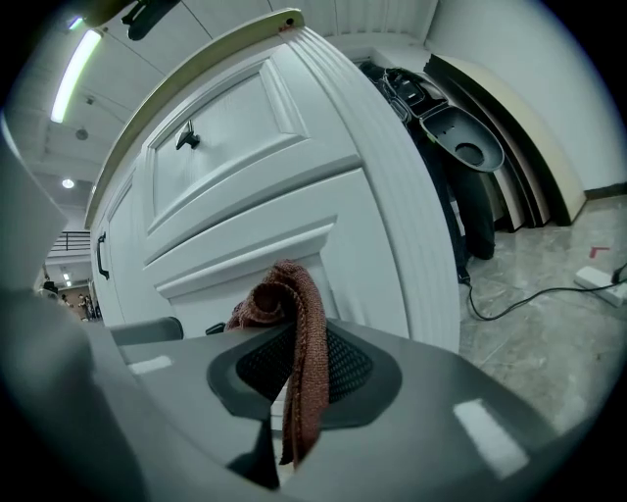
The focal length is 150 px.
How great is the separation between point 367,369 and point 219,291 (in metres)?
0.13

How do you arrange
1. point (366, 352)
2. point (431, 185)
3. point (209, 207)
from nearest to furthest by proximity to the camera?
point (366, 352) → point (431, 185) → point (209, 207)

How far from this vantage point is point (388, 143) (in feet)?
0.31

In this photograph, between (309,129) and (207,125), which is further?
(207,125)

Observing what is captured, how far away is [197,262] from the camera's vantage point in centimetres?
12.0

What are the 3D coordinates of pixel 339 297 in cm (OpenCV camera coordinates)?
(2.0, 3.9, 10.7)

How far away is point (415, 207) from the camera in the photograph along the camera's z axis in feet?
0.31

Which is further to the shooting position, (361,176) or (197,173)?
(197,173)

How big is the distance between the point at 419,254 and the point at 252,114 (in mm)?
200

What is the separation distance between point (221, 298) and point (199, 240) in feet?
0.19

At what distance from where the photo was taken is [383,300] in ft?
0.33

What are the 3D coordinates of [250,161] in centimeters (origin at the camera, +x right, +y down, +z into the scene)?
(-5.3, -7.3, 11.0)

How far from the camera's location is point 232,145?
11.8 centimetres

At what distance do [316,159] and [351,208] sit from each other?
1.80 inches

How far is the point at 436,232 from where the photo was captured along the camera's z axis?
0.10 metres

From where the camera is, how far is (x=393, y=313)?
101mm

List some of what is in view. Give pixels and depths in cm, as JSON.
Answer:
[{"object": "reddish-brown cloth", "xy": [291, 293], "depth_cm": 9.1}]

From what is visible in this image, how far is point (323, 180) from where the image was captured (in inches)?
4.06
